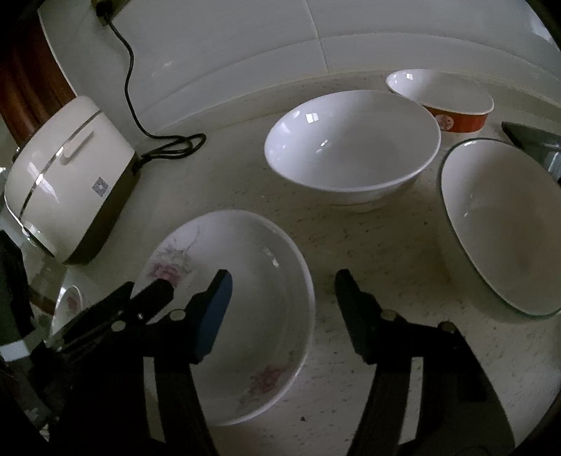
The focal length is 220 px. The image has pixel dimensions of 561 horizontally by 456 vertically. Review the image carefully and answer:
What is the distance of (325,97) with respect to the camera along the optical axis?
0.498 ft

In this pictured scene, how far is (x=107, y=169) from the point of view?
0.824 ft

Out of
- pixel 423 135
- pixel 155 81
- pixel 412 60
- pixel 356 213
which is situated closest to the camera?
pixel 423 135

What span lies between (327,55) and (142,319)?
326 mm

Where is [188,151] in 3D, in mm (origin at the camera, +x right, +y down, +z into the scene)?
(-148, -114, 307)

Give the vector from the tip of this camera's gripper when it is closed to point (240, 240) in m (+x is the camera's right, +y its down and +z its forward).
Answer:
(-0.032, -0.024, 0.031)

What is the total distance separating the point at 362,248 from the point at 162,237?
196 millimetres

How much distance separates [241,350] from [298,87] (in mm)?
302

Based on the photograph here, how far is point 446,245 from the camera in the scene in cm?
7.5

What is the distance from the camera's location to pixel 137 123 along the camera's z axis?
317 mm

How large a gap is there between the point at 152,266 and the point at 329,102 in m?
0.197

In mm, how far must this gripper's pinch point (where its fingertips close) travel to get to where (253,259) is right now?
35

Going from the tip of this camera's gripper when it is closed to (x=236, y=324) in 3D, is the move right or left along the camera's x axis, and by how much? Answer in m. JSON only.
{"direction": "left", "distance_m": 0.030}

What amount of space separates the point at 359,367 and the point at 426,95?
237mm

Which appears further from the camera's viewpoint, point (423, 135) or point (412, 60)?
point (412, 60)

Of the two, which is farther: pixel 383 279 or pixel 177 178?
pixel 177 178

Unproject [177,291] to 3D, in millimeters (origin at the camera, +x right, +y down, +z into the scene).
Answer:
(-86, 57, 159)

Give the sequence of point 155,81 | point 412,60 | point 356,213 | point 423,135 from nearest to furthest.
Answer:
point 423,135 → point 356,213 → point 412,60 → point 155,81

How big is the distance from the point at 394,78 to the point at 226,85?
0.235 m

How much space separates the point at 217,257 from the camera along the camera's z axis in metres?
0.167

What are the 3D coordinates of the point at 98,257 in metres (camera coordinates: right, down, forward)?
(-0.285, 0.054, 0.245)

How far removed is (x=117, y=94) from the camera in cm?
28.2

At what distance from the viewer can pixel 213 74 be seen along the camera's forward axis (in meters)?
0.257

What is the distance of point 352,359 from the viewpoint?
3.79 inches

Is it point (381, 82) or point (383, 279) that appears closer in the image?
point (383, 279)

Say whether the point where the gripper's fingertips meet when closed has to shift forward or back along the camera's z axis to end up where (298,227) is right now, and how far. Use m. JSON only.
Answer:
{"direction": "forward", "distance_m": 0.031}

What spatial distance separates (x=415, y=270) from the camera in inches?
4.43
